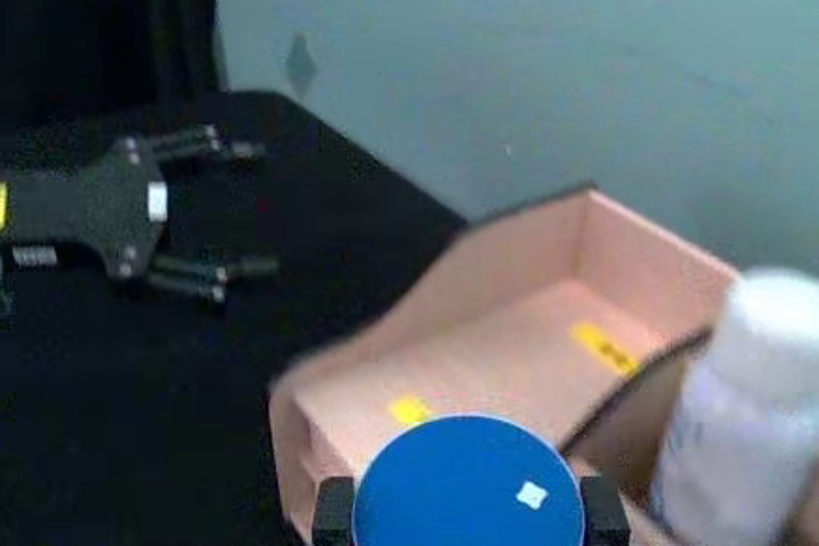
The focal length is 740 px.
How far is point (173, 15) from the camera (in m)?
0.917
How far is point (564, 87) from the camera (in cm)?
49.9
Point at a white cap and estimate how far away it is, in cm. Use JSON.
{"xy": [782, 342], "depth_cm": 20.1}
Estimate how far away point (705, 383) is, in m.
0.227
